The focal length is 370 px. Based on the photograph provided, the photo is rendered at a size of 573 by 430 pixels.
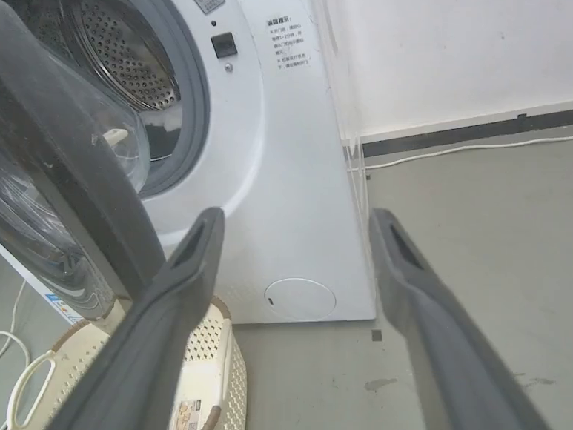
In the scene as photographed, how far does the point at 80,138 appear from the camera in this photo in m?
0.184

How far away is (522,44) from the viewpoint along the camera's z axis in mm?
776

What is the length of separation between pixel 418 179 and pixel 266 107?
61.0cm

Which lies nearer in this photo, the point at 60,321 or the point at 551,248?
the point at 551,248

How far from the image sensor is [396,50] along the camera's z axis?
82.8cm

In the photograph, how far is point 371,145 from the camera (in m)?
0.972

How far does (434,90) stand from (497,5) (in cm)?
21.2

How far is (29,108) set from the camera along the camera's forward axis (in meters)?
0.162

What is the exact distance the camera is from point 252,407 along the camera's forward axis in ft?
1.861

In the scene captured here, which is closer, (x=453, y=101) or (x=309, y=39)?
(x=309, y=39)

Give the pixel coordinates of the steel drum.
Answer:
(124, 46)

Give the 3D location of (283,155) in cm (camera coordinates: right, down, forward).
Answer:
(-0.4, -6.8, 41.0)

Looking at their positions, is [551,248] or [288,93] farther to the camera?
[551,248]

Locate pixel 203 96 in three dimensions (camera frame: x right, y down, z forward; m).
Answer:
(-0.093, -0.133, 0.399)

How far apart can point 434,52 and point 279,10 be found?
2.099ft

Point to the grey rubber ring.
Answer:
(198,111)

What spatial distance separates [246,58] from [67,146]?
0.234m

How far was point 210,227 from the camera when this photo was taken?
103 mm

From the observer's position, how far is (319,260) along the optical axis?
1.688ft
